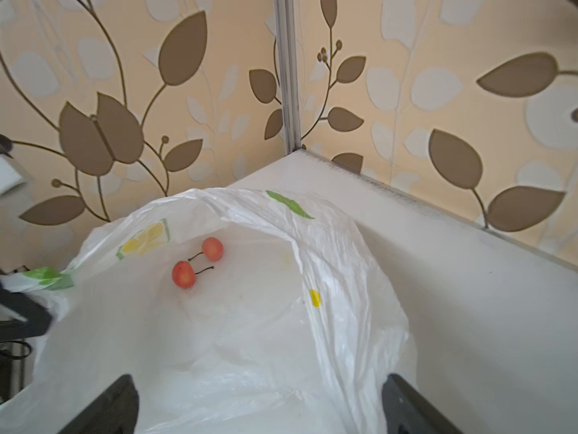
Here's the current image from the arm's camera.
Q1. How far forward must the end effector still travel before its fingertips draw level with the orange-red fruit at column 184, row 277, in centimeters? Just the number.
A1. 31.1

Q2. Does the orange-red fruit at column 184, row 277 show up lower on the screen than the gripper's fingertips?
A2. no

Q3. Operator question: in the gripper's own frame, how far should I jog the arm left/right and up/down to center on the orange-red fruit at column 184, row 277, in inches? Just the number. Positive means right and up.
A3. [-4.7, -6.8]

